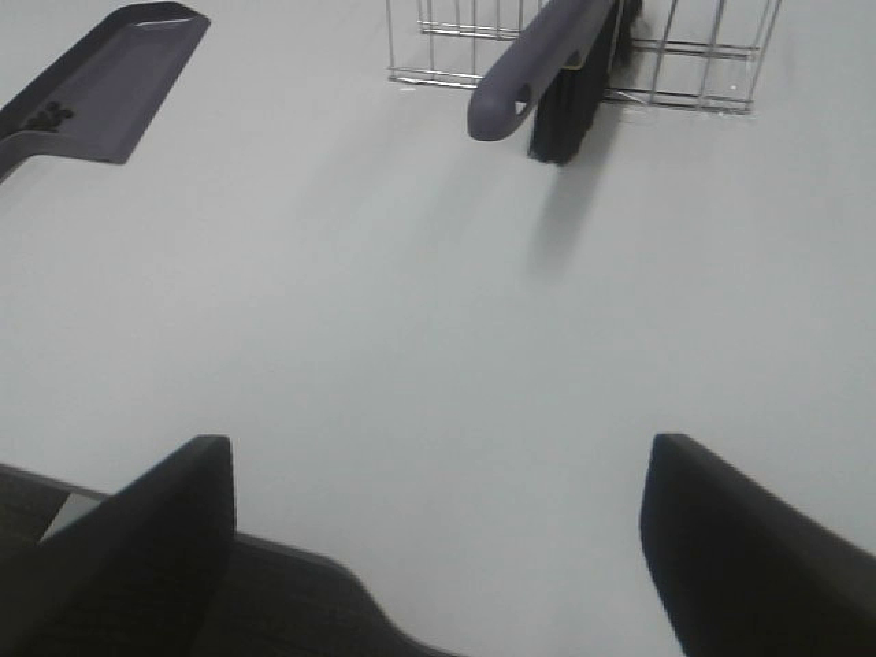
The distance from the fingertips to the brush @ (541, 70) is 298 millimetres.
